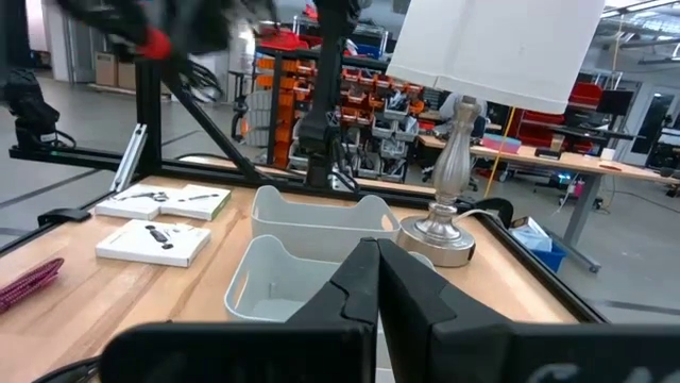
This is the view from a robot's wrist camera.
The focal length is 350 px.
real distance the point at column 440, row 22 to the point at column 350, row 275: 434 millimetres
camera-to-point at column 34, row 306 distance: 341 millimetres
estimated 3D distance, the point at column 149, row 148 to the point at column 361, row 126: 1724 millimetres
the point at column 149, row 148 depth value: 706 millimetres
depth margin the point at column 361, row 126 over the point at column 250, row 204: 1646 millimetres
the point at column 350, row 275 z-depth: 77 millimetres
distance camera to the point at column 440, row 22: 425 millimetres
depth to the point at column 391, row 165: 2311 millimetres
